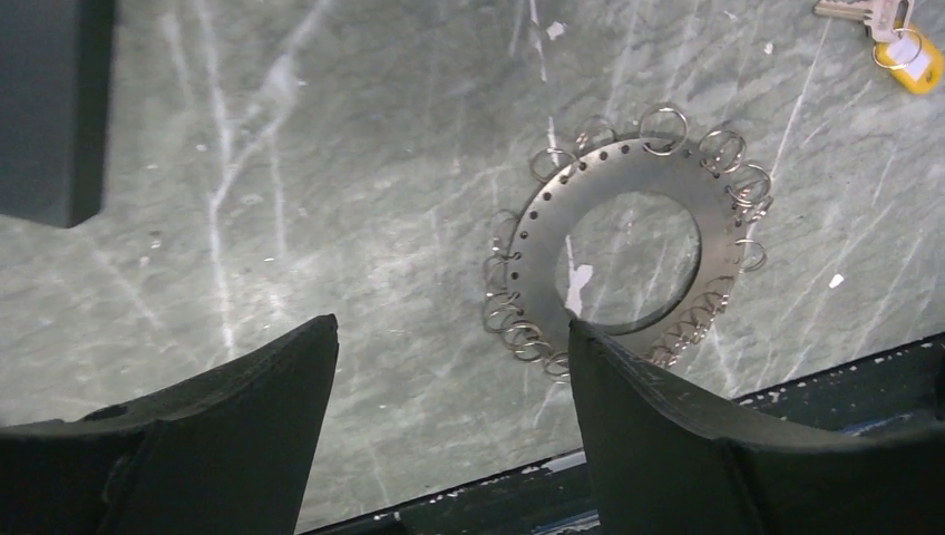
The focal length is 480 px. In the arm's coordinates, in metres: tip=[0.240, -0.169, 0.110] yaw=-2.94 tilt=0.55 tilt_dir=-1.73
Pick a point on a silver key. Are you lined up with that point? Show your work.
Silver key: pixel (884, 30)
Where the gripper would land: (417, 232)
Gap right in the picture ≈ 0.235 m
Gap up in the picture ≈ 0.097 m
Picture right, in the arm's axes = (cos(yaw), sin(yaw)) = (cos(-2.94), sin(-2.94)) = (-0.980, -0.200)
Picture up, in the arm's axes = (-sin(yaw), cos(yaw)) = (0.200, -0.980)
Move = gap right × picture right + gap up × picture up = 0.235 × (-0.980, -0.200) + 0.097 × (0.200, -0.980) = (-0.211, -0.142) m
Target = tip + move = (0.240, -0.169) + (-0.211, -0.142) = (0.029, -0.311) m
Length of the move = √((-0.211)² + (-0.142)²) = 0.254 m
Lined up (within 0.02 m)? 0.254 ≥ 0.02, so no
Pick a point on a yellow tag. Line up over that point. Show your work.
Yellow tag: pixel (911, 58)
Where the gripper would land: (417, 232)
Gap right in the picture ≈ 0.256 m
Gap up in the picture ≈ 0.084 m
Picture right, in the arm's axes = (cos(yaw), sin(yaw)) = (cos(-2.94), sin(-2.94)) = (-0.980, -0.200)
Picture up, in the arm's axes = (-sin(yaw), cos(yaw)) = (0.200, -0.980)
Move = gap right × picture right + gap up × picture up = 0.256 × (-0.980, -0.200) + 0.084 × (0.200, -0.980) = (-0.234, -0.134) m
Target = tip + move = (0.240, -0.169) + (-0.234, -0.134) = (0.006, -0.303) m
Length of the move = √((-0.234)² + (-0.134)²) = 0.270 m
Already lined up (within 0.02 m)? 0.270 ≥ 0.02, so no
